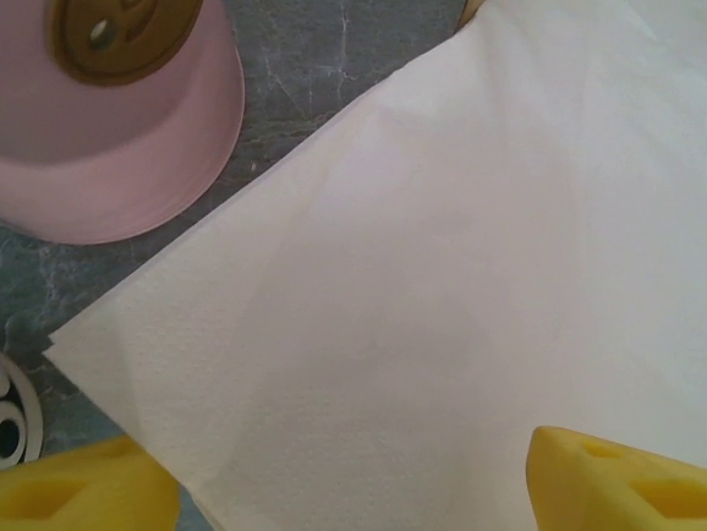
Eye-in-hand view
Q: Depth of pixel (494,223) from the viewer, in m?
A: 0.137 m
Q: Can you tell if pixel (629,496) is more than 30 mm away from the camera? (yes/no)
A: yes
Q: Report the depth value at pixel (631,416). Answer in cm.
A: 12.7 cm
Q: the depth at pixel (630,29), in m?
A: 0.158 m
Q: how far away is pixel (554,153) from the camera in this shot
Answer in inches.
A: 5.6 in
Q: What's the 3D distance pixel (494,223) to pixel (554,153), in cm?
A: 2.9 cm
